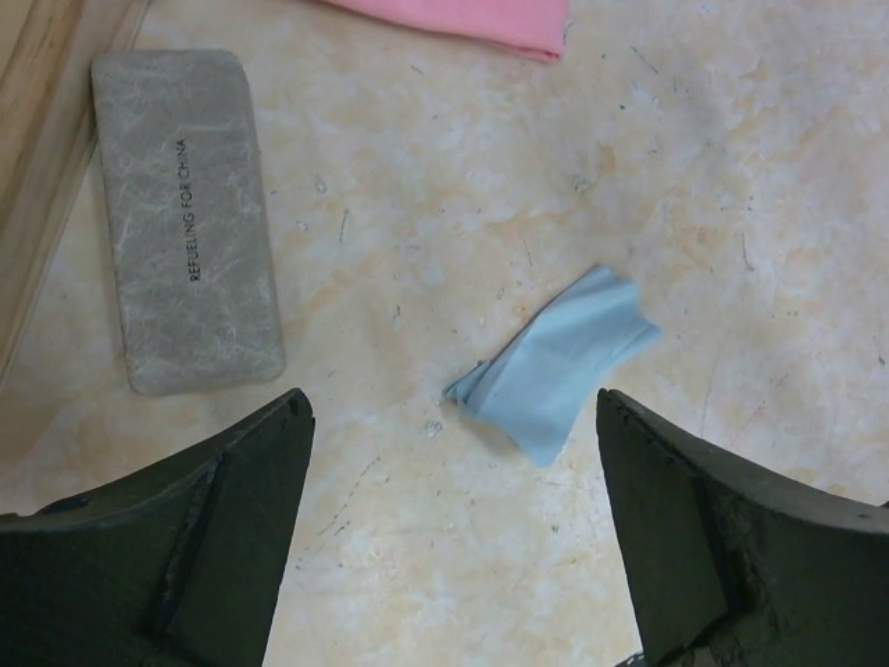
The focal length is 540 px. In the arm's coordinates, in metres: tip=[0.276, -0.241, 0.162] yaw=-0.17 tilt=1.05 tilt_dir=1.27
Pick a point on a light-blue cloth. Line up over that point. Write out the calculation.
Light-blue cloth: pixel (529, 392)
Going straight down, the gripper lands at: (397, 415)
Error right in the picture ≈ 0.071 m
Error up in the picture ≈ 0.013 m
Picture right, in the arm's axes = (cos(yaw), sin(yaw)) = (cos(-0.17), sin(-0.17)) = (0.986, -0.169)
Picture up, in the arm's axes = (-sin(yaw), cos(yaw)) = (0.169, 0.986)
Move = error right · picture right + error up · picture up = 0.071 · (0.986, -0.169) + 0.013 · (0.169, 0.986) = (0.072, 0.001) m
Goal = tip + move = (0.276, -0.241) + (0.072, 0.001) = (0.348, -0.240) m
Length of the move = √(0.072² + 0.001²) = 0.072 m
Lined up before moving (within 0.02 m)? 0.072 ≥ 0.02, so no
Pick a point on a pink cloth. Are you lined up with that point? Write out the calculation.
Pink cloth: pixel (529, 27)
Going straight down, the gripper lands at: (397, 415)
Error right in the picture ≈ 0.069 m
Error up in the picture ≈ 0.224 m
Picture right, in the arm's axes = (cos(yaw), sin(yaw)) = (cos(-0.17), sin(-0.17)) = (0.986, -0.169)
Picture up, in the arm's axes = (-sin(yaw), cos(yaw)) = (0.169, 0.986)
Move = error right · picture right + error up · picture up = 0.069 · (0.986, -0.169) + 0.224 · (0.169, 0.986) = (0.106, 0.209) m
Goal = tip + move = (0.276, -0.241) + (0.106, 0.209) = (0.382, -0.032) m
Length of the move = √(0.106² + 0.209²) = 0.234 m
Lined up (within 0.02 m)? 0.234 ≥ 0.02, so no
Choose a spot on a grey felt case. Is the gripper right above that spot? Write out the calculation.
Grey felt case: pixel (174, 110)
Going straight down, the gripper lands at: (397, 415)
Error right in the picture ≈ -0.112 m
Error up in the picture ≈ 0.137 m
Picture right, in the arm's axes = (cos(yaw), sin(yaw)) = (cos(-0.17), sin(-0.17)) = (0.986, -0.169)
Picture up, in the arm's axes = (-sin(yaw), cos(yaw)) = (0.169, 0.986)
Move = error right · picture right + error up · picture up = -0.112 · (0.986, -0.169) + 0.137 · (0.169, 0.986) = (-0.087, 0.154) m
Goal = tip + move = (0.276, -0.241) + (-0.087, 0.154) = (0.189, -0.087) m
Length of the move = √((-0.087)² + 0.154²) = 0.177 m
Lined up (within 0.02 m)? 0.177 ≥ 0.02, so no
